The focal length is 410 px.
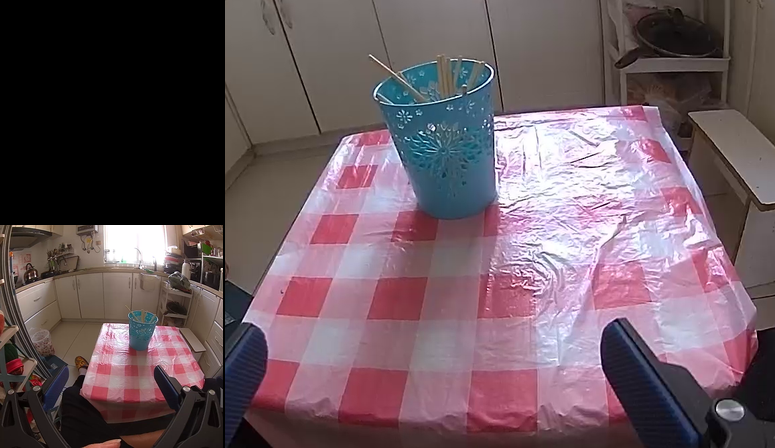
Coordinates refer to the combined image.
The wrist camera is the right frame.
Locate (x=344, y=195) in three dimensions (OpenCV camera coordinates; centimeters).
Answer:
(-21.5, -3.9, 54.3)

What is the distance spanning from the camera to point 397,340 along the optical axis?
0.362 meters

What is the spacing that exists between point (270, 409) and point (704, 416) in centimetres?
36.2

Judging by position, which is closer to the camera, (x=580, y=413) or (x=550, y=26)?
(x=580, y=413)

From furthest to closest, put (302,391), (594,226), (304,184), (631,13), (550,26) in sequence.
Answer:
(304,184) → (550,26) → (631,13) → (594,226) → (302,391)

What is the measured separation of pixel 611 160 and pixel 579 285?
0.720 feet

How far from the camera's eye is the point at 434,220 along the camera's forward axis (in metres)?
0.491

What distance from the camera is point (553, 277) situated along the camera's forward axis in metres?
0.404

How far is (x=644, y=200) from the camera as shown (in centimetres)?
47.3

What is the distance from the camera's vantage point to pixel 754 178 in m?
0.734

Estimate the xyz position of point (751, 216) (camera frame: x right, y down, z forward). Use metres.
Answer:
(0.515, -0.011, 0.724)

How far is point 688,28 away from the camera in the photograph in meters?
1.061

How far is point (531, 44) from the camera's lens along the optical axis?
126.0 centimetres

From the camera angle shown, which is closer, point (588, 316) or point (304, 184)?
point (588, 316)

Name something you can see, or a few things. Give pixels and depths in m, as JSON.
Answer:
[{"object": "red-checked tablecloth", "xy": [469, 299], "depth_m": 0.394}]

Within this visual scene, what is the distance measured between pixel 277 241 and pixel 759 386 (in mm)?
1263

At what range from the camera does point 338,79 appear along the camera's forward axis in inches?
53.29

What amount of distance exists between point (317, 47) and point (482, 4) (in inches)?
23.91
